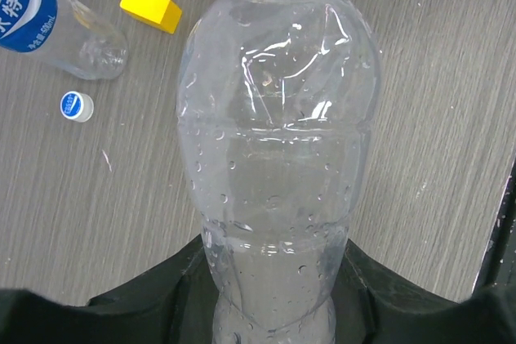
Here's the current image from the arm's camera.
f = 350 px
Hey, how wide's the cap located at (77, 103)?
Maybe 3.4 cm.
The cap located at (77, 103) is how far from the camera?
I'd estimate 36.4 cm.
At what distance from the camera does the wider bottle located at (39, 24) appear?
Somewhere near 26.1 cm.
